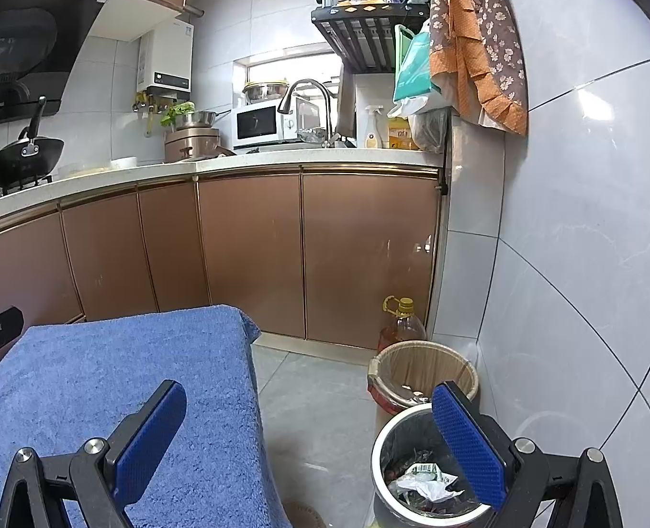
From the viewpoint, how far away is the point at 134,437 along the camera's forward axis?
61 millimetres

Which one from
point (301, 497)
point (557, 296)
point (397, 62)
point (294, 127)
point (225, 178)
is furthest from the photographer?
point (294, 127)

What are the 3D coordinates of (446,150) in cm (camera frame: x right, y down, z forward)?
(31.6, -30.2, 68.2)

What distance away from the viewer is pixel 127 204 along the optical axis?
76.1 cm

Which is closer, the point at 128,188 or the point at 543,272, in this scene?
the point at 543,272

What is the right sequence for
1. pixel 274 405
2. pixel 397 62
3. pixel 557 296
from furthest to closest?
pixel 274 405
pixel 397 62
pixel 557 296

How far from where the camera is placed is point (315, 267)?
103.7 cm

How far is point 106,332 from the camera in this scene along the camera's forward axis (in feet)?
1.509

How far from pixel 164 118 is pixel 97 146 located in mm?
395

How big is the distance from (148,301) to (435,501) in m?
1.001

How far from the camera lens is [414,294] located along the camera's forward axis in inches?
37.92

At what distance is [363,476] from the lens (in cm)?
63.3

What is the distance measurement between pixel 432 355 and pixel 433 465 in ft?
1.160

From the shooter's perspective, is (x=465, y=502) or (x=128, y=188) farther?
(x=128, y=188)

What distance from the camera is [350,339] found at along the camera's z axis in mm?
1088

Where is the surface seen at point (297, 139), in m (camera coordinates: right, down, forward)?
(-0.131, -0.644, 1.422)

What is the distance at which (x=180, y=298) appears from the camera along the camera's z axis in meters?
1.036

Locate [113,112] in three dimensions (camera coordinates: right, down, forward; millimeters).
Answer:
(-1052, -826, 1073)

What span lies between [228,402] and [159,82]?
1.639 metres

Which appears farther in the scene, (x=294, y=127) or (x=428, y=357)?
(x=294, y=127)

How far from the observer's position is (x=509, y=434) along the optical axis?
1.302ft

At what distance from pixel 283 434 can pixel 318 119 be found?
4.795ft

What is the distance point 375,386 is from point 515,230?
1.561 ft
